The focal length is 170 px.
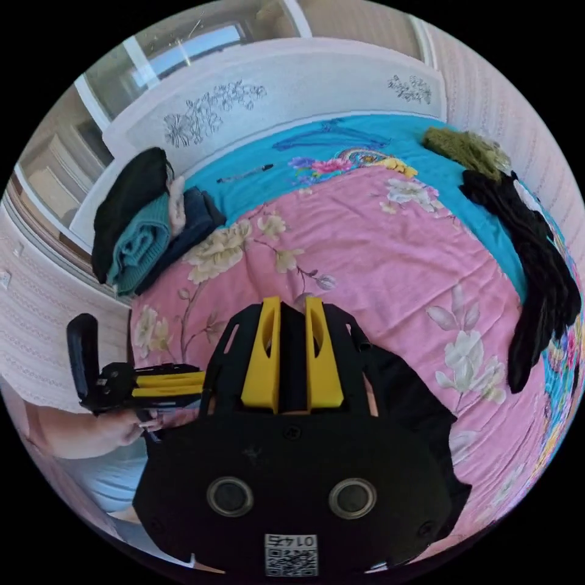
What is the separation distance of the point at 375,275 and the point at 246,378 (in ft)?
0.72

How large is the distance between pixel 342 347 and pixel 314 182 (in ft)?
1.31

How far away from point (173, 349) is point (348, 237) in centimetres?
35.2

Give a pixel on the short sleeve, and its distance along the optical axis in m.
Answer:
(414, 403), 0.148 m

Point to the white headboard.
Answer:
(256, 97)

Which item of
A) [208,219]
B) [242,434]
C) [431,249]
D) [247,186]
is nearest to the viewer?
[242,434]

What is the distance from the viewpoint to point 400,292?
0.21m

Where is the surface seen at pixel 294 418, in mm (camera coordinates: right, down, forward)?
(0, 39, 48)

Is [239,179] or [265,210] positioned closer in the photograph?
[265,210]

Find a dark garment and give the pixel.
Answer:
(536,256)

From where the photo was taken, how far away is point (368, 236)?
25.1cm

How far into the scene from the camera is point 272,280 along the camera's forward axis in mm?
258

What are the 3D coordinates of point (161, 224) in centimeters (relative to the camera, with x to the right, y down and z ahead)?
(-23.3, -13.1, 23.1)

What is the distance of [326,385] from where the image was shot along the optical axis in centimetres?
6.3

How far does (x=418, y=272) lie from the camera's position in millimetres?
207

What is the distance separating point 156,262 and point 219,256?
15.4 centimetres

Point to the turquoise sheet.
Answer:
(340, 140)

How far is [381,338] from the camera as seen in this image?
0.19 meters

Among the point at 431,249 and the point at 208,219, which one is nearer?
the point at 431,249

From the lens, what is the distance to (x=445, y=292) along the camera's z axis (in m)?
0.18

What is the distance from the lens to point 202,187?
45.5 centimetres

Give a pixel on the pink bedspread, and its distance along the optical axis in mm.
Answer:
(378, 256), 233 mm
